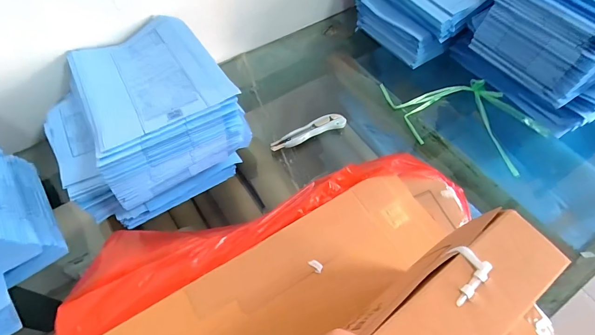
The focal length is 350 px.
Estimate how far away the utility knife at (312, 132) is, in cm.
70.8
